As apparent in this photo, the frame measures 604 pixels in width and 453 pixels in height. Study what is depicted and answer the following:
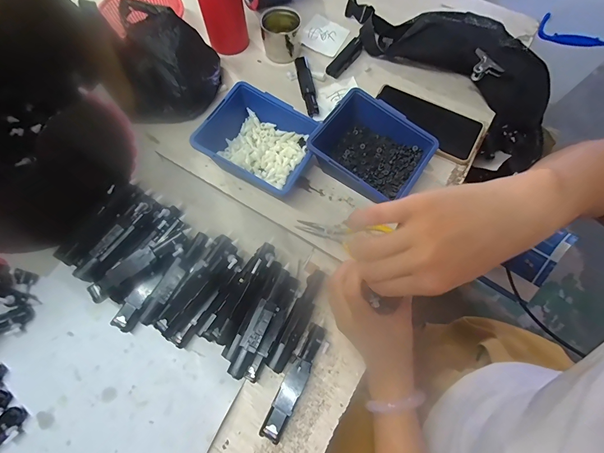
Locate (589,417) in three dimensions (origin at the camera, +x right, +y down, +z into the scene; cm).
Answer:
(18.6, 12.3, 19.8)

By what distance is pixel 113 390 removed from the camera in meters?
0.352

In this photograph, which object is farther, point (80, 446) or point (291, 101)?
point (291, 101)

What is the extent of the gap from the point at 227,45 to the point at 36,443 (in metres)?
0.577

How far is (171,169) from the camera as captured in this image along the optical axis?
0.448m

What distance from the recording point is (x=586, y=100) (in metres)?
1.380

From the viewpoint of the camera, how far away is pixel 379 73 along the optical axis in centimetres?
51.3

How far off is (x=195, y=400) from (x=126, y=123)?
1.245 feet

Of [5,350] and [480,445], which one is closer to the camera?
[480,445]

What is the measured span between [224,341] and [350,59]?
46.9 cm

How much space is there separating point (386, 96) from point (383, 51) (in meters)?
0.098

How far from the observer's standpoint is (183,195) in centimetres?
43.8

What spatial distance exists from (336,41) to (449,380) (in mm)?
554

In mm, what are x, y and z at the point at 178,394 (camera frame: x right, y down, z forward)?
(-136, 185, 348)

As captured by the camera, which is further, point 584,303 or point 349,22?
point 584,303

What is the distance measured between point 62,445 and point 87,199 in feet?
0.879

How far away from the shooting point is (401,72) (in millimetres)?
514

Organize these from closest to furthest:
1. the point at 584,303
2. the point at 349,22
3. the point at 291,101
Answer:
1. the point at 291,101
2. the point at 349,22
3. the point at 584,303

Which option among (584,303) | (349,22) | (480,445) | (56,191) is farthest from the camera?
(584,303)

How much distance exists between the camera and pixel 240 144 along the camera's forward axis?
1.432 feet

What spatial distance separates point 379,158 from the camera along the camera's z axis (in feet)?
1.409

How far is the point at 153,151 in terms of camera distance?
0.451 m

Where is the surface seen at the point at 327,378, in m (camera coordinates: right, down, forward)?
(0.029, 0.171, 0.351)
